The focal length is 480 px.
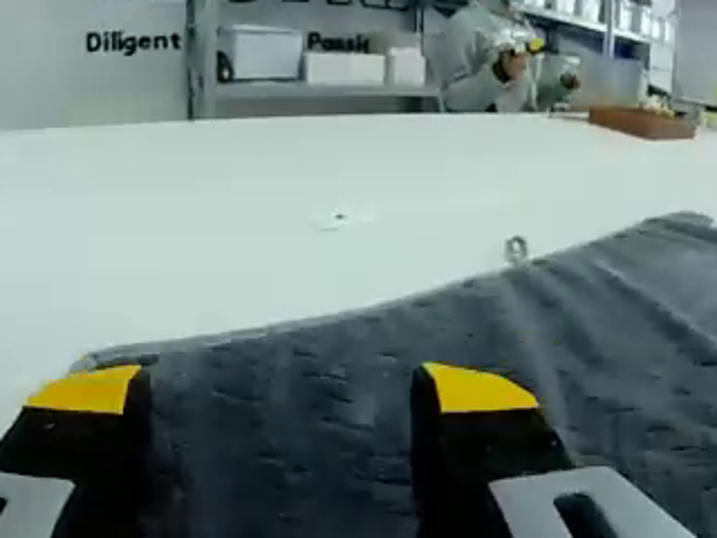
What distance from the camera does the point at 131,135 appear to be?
2.526ft

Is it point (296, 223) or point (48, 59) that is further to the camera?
point (48, 59)

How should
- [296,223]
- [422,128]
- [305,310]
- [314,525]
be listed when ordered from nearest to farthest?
[314,525], [305,310], [296,223], [422,128]

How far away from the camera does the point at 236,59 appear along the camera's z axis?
207.3 cm

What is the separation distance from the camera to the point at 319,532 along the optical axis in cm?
16.2

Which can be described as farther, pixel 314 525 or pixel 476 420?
pixel 314 525

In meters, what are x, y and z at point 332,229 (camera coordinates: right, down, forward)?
(-0.025, -0.037, 0.453)

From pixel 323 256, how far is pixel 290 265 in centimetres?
3.3

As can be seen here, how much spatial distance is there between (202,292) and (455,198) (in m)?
0.348

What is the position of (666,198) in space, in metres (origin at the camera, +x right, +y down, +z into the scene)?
(0.487, -0.076, 0.625)

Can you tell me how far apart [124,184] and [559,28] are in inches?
156.64

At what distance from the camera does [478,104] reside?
5.328 ft

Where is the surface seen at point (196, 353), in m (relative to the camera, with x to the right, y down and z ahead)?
(-0.088, 0.050, 0.254)

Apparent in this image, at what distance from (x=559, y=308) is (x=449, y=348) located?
10.4 cm

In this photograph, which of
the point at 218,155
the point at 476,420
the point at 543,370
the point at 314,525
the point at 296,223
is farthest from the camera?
the point at 218,155

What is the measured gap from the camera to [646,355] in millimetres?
273

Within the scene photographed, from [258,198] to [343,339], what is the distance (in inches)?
11.05

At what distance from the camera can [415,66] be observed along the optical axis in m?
2.547

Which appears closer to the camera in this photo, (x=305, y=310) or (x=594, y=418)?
(x=594, y=418)

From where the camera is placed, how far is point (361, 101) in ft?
9.236

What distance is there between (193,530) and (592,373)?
0.227 m

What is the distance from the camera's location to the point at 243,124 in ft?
3.002

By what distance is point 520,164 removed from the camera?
74.7 centimetres
